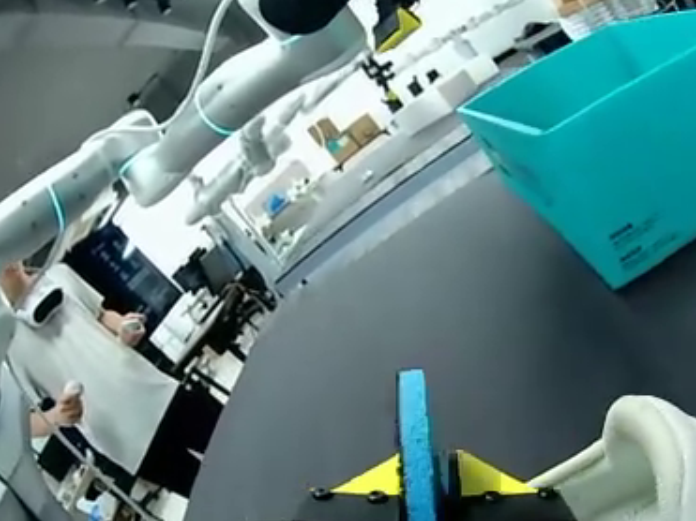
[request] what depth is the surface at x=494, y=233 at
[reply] 47.7 cm
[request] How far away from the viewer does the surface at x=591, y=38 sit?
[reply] 44.9 cm
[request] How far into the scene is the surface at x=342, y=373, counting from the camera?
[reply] 47.5 cm
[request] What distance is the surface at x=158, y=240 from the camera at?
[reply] 540.9 cm
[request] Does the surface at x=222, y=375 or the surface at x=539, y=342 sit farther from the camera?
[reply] The surface at x=222, y=375
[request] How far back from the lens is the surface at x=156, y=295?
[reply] 265.9 cm
